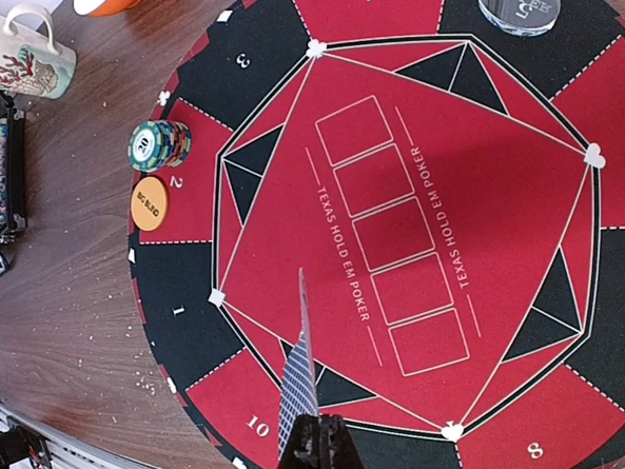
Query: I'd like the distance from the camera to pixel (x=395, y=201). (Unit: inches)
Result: 8.8
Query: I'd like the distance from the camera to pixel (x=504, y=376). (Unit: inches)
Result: 7.7
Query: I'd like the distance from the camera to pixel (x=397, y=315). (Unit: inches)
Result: 8.8
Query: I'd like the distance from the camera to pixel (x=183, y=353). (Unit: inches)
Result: 11.4
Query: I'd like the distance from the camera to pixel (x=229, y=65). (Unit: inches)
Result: 10.7
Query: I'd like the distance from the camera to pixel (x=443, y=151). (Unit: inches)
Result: 8.3
